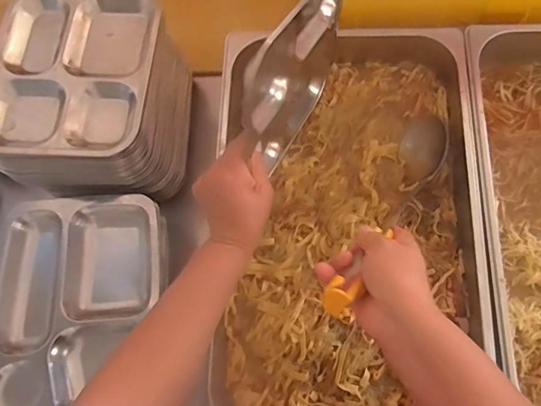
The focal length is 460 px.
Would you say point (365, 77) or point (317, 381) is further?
point (365, 77)

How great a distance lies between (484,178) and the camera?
0.527 m

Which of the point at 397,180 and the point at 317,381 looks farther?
the point at 397,180

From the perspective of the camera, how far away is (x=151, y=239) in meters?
0.618

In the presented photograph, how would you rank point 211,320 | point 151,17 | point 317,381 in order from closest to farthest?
point 211,320
point 317,381
point 151,17

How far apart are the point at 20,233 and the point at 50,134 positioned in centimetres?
13.9

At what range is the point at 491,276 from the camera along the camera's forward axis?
49.0 cm

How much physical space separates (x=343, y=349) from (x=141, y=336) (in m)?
0.226

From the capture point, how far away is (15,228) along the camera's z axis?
656 millimetres

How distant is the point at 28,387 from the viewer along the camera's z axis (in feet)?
1.882

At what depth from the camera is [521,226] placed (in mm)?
564

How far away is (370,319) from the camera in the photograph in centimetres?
32.7

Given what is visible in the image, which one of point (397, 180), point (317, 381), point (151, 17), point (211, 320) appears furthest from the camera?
point (151, 17)

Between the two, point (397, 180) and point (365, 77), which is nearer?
point (397, 180)

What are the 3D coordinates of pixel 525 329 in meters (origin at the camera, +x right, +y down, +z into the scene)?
(0.306, 0.152, 0.502)

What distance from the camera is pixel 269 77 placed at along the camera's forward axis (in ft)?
1.573

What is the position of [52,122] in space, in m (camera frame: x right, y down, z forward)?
(-0.267, -0.099, 0.636)

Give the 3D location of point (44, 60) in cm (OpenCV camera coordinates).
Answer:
(-28.5, -18.3, 66.3)

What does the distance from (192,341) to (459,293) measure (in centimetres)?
31.6

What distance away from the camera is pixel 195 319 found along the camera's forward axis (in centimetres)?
44.4

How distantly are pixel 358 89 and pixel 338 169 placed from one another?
12.8 cm

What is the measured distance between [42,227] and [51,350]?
0.165m

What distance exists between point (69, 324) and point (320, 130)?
40.1 cm
